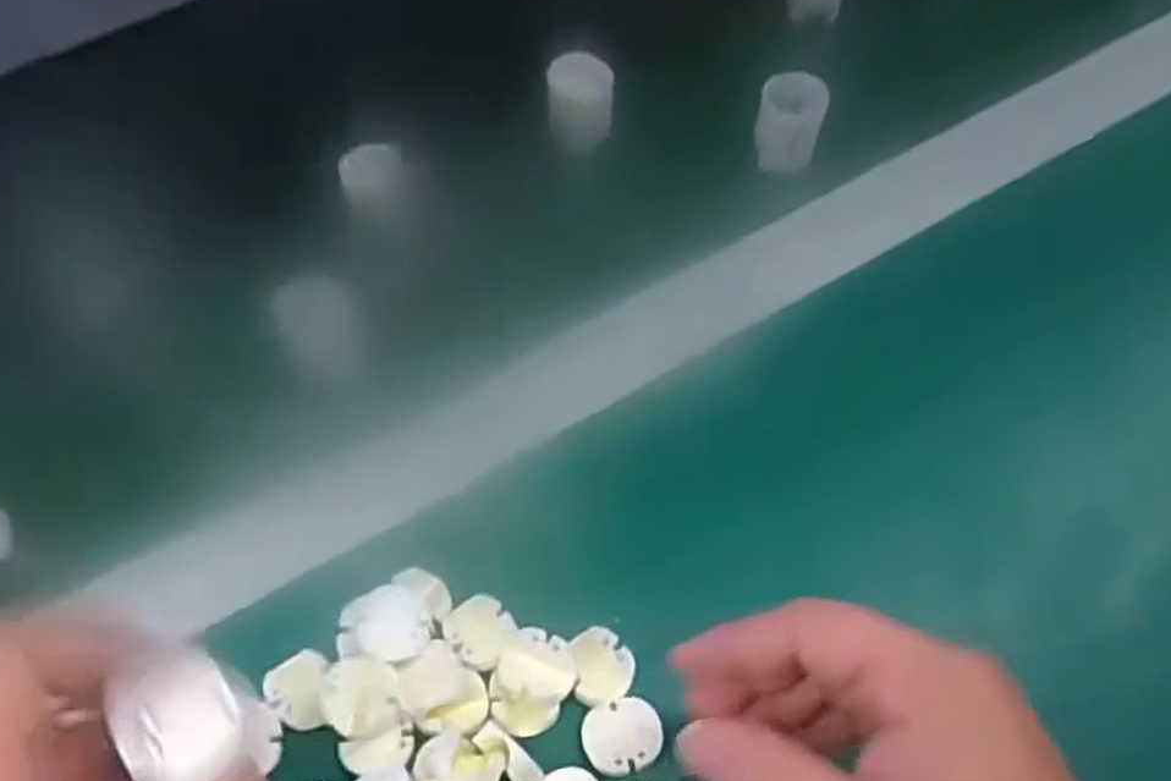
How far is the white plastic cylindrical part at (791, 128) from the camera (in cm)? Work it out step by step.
Edges: (800, 71), (781, 173)
Actual size ≈ 4.9 cm
Apparent size = √((800 - 781)² + (173 - 71)²) = 104 px
Focal length ≈ 980 px
Depth = focal length × actual size / apparent size = 980 × 4.9 / 104 = 46.2 cm
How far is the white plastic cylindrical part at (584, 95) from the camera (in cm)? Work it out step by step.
Edges: (580, 50), (580, 152)
Actual size ≈ 4.9 cm
Apparent size = 152 - 50 = 102 px
Depth = focal length × actual size / apparent size = 980 × 4.9 / 102 = 47.1 cm
